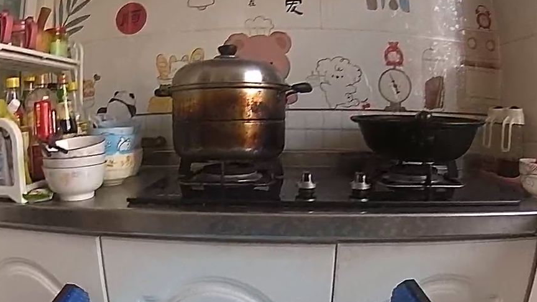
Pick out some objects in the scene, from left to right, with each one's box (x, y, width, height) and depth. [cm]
1. glass sauce bottle: [3, 76, 27, 106]; 65.1 cm
2. glass sauce bottle: [20, 75, 22, 106]; 76.8 cm
3. glass sauce bottle: [32, 73, 25, 67]; 77.4 cm
4. white bowl: [42, 153, 64, 16]; 63.4 cm
5. white bowl: [44, 163, 62, 38]; 65.9 cm
6. white bowl: [44, 135, 62, 24]; 70.7 cm
7. glass sauce bottle: [55, 74, 23, 63]; 87.2 cm
8. glass sauce bottle: [67, 80, 26, 55]; 95.5 cm
9. white bowl: [104, 149, 39, 36]; 81.5 cm
10. black gas stove: [128, 158, 395, 54]; 72.8 cm
11. large steel steamer pot: [155, 44, 157, 118]; 73.6 cm
12. black wok: [352, 111, 132, 52]; 69.6 cm

